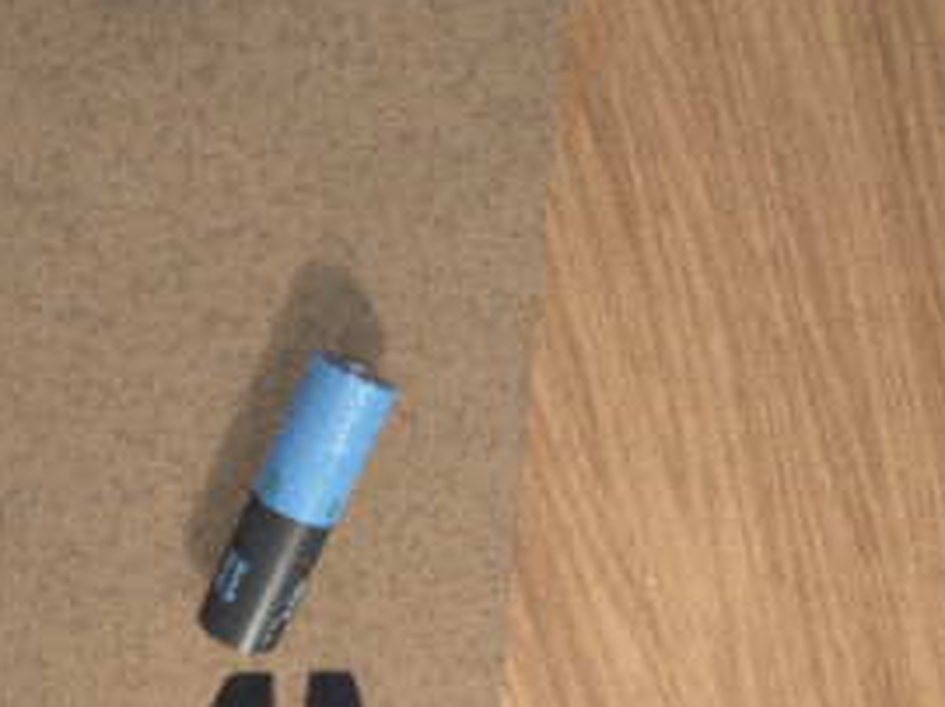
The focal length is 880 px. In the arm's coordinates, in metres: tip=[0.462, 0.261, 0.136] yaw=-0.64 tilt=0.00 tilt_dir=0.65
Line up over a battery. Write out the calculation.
Battery: pixel (295, 502)
Going straight down, the gripper lands at: (311, 524)
Offset right in the picture: about -0.003 m
Offset up in the picture: about 0.005 m
Picture right, in the arm's axes = (cos(yaw), sin(yaw)) = (cos(-0.64), sin(-0.64)) = (0.802, -0.597)
Picture up, in the arm's axes = (-sin(yaw), cos(yaw)) = (0.597, 0.802)
Move = offset right * picture right + offset up * picture up = -0.003 * (0.802, -0.597) + 0.005 * (0.597, 0.802) = (0.001, 0.006) m
Goal = tip + move = (0.462, 0.261) + (0.001, 0.006) = (0.463, 0.267) m
Distance to move = sqrt(0.001^2 + 0.006^2) = 0.006 m
Lined up to begin with (within 0.02 m)? 0.006 < 0.02, so yes
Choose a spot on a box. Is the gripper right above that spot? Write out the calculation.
Box: pixel (176, 344)
Going straight down, the gripper lands at: (311, 524)
Offset right in the picture: about -0.031 m
Offset up in the picture: about 0.039 m
Picture right, in the arm's axes = (cos(yaw), sin(yaw)) = (cos(-0.64), sin(-0.64)) = (0.802, -0.597)
Picture up, in the arm's axes = (-sin(yaw), cos(yaw)) = (0.597, 0.802)
Move = offset right * picture right + offset up * picture up = -0.031 * (0.802, -0.597) + 0.039 * (0.597, 0.802) = (-0.002, 0.050) m
Goal = tip + move = (0.462, 0.261) + (-0.002, 0.050) = (0.460, 0.311) m
Distance to move = sqrt((-0.002)^2 + 0.050^2) = 0.050 m
Lined up (within 0.02 m)? 0.050 >= 0.02, so no
